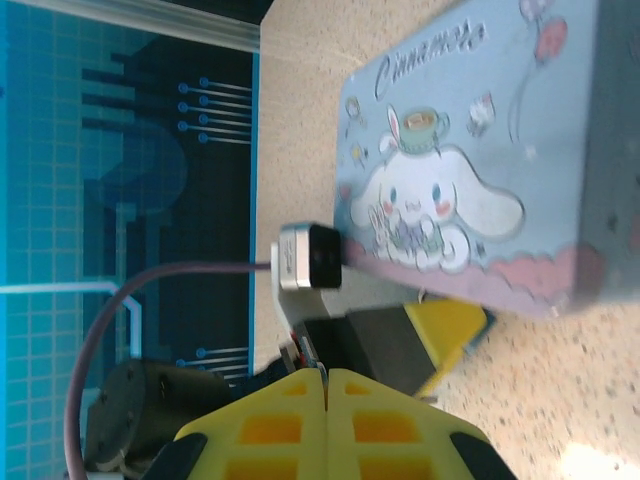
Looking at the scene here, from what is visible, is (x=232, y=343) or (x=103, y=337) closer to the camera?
(x=103, y=337)

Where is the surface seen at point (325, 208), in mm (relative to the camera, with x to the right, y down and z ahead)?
(5, -42, 466)

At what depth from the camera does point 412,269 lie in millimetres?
201

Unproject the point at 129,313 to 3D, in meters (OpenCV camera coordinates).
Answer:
(-0.358, 0.130, 0.726)

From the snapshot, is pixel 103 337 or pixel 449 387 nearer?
pixel 449 387

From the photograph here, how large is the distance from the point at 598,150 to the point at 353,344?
0.464ft

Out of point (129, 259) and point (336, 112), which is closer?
point (336, 112)

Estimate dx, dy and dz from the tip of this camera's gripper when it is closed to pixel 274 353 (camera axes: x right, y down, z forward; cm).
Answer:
(-7.7, 14.2, 53.9)

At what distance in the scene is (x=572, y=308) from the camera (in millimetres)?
126

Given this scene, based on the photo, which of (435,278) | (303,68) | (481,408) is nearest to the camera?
(435,278)

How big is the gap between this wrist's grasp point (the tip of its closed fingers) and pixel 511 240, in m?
0.09

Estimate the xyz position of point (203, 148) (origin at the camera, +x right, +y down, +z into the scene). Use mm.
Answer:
(-234, -189, 774)

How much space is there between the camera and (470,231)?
0.537ft

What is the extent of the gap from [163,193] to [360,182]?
0.60m

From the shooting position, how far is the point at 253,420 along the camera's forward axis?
7.0cm

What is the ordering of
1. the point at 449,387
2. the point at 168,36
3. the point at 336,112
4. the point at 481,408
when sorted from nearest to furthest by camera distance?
1. the point at 481,408
2. the point at 449,387
3. the point at 336,112
4. the point at 168,36

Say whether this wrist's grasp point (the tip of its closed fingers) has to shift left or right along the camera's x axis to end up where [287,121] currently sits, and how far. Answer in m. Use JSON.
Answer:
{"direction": "left", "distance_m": 0.053}

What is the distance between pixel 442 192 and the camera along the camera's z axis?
17.9 cm

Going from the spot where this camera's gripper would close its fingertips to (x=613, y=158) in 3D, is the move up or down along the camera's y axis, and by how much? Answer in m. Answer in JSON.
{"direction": "up", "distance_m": 0.062}

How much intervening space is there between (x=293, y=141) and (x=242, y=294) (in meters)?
0.37

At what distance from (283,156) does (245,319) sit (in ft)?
1.23

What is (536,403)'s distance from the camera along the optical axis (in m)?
0.22

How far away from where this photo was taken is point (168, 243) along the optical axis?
751mm

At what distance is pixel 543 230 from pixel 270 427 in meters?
0.11

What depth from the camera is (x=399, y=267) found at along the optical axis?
0.21 metres

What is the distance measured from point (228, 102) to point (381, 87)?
0.64 m

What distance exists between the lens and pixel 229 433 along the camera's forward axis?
2.49 inches
